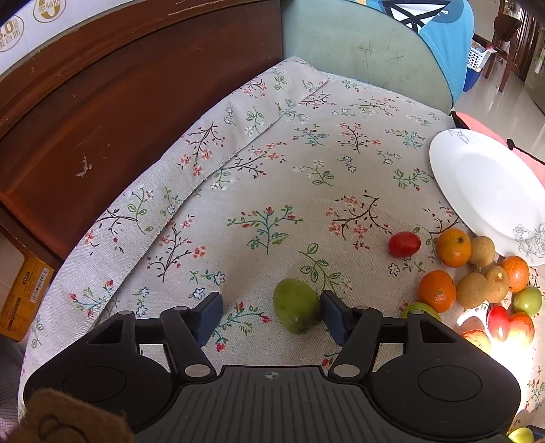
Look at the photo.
### Which of the point at [67, 312] or the point at [314, 57] is the shorter distance from the camera?
the point at [67, 312]

### How far from the camera would you say the green fruit located at [297, 310] is? A rough figure will do.
0.14 m

### How far is the point at [65, 186] from me, looking through this camera? A rough figure will do.
0.14 m

### What is the depth value of the point at [286, 224]? A rough figure will do.
0.20 m

### Depth reading at the point at [401, 64]? A rough figure will do.
0.30 m

